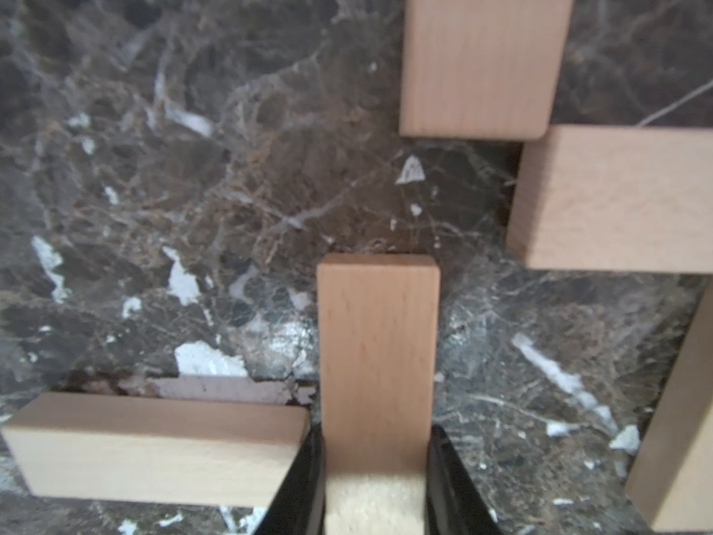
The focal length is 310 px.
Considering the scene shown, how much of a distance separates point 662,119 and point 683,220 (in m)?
0.024

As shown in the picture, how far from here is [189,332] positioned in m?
0.098

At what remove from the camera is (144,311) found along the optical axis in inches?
3.78

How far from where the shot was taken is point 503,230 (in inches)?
3.20

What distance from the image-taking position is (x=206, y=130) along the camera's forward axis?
3.03 inches

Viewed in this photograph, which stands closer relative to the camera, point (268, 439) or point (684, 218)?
point (684, 218)

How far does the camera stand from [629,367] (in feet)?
0.310

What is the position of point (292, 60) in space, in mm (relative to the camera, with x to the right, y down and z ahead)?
(-14, -44, 71)

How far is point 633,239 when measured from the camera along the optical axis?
6.7 centimetres

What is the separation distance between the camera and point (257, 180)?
8.0 cm

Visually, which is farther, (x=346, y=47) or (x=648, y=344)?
(x=648, y=344)

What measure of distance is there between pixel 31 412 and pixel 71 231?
0.185ft

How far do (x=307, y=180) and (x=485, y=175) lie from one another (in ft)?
0.149

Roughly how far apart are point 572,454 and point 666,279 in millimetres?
67

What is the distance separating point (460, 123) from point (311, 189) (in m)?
0.039

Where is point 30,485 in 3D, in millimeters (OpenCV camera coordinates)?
(-104, 65, 103)

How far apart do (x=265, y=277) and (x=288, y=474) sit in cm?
4.7

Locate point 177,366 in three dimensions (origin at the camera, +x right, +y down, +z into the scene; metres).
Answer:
(-0.058, 0.030, 0.102)

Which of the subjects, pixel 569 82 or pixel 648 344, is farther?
pixel 648 344

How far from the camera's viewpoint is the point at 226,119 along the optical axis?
76 mm

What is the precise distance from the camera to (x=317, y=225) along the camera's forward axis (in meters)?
0.084
